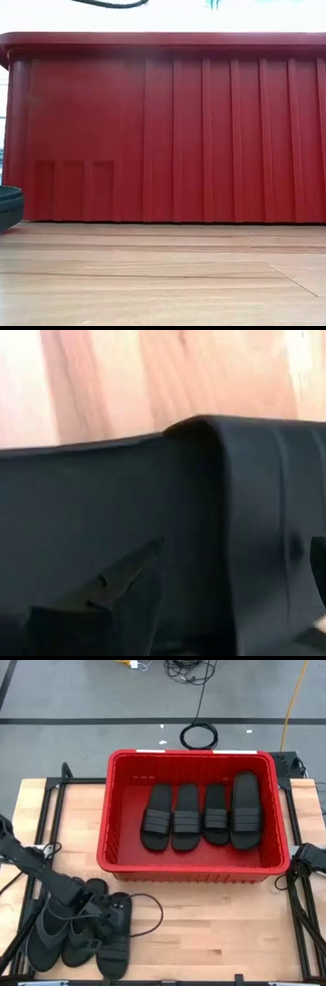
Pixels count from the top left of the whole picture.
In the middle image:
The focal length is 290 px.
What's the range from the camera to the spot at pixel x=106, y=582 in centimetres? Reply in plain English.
Estimated at 7.3 cm.

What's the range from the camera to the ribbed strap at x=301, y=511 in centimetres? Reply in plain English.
Estimated at 11.1 cm.

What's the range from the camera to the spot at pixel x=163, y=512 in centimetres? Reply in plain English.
Estimated at 13.4 cm.

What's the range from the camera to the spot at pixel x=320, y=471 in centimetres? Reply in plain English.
Estimated at 11.7 cm.

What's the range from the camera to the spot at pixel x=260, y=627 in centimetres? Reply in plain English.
Estimated at 10.1 cm.

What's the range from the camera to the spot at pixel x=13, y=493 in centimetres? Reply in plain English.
Estimated at 12.6 cm.

